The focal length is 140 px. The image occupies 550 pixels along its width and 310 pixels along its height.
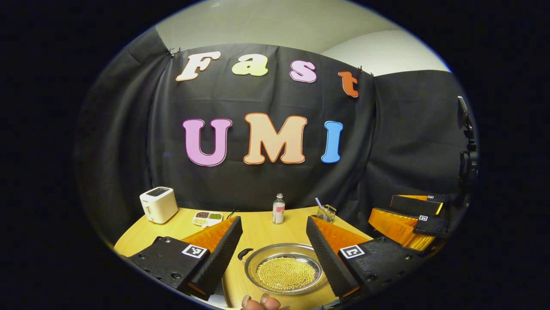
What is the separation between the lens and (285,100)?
0.75m

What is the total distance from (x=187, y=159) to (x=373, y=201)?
1.25 metres

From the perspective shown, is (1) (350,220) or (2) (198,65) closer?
(2) (198,65)

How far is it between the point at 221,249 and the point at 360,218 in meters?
1.14

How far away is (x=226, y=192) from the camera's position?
2.441ft

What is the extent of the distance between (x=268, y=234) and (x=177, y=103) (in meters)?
0.98

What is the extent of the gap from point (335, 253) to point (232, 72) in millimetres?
963

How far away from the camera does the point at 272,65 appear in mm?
707

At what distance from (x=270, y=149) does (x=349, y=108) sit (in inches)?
25.19

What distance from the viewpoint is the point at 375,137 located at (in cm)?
79.0

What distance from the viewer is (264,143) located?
74.1 centimetres

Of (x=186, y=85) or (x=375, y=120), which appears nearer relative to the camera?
(x=186, y=85)

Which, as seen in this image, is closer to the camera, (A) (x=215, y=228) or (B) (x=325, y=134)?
(A) (x=215, y=228)

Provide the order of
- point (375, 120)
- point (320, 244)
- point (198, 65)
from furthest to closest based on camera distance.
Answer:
1. point (375, 120)
2. point (198, 65)
3. point (320, 244)

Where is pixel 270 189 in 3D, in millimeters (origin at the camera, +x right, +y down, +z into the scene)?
(-30, 206, 773)

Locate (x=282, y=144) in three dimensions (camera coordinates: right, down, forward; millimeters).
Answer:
(40, -85, 749)

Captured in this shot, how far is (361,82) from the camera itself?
78.3cm

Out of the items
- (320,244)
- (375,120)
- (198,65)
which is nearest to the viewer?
(320,244)

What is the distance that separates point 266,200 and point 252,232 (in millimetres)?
266

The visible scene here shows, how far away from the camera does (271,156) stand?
29.42 inches

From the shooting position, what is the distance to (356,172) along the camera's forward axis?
852 mm

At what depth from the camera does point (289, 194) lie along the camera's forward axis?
0.79m

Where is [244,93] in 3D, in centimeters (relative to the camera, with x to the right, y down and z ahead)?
(-17.5, -42.3, 69.8)
